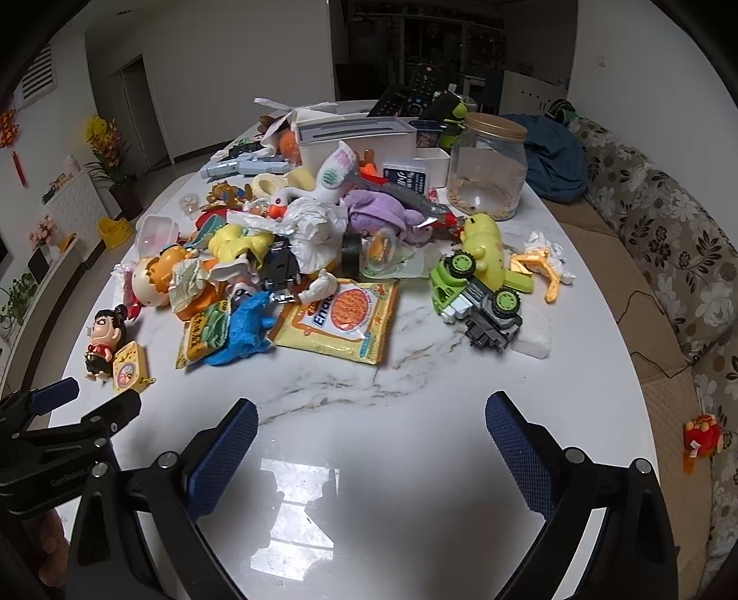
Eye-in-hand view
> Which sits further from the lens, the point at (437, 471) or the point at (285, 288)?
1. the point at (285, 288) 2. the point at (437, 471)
1
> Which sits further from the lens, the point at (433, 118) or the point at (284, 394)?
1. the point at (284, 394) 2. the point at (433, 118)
2
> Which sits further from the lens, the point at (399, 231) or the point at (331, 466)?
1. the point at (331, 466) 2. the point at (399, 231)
2
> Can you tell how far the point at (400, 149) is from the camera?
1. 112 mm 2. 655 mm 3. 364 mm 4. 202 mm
3
